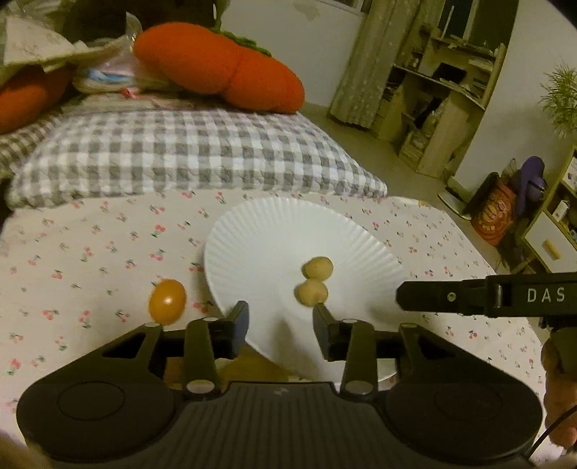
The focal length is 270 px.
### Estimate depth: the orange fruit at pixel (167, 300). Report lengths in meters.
The distance from the camera to the orange fruit at pixel (167, 300) is 0.196 meters.

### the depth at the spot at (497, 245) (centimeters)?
The depth of the spot at (497, 245) is 123.3 centimeters.

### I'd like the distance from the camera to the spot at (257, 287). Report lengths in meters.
The camera is separated from the spot at (257, 287) by 0.222 meters.

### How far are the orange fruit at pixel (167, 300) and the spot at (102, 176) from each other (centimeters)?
The segment joining the orange fruit at pixel (167, 300) and the spot at (102, 176) has a length of 20.3 centimeters.

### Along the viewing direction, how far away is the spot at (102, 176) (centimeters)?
The depth of the spot at (102, 176) is 27.5 centimeters.

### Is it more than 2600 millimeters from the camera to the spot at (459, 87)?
No.

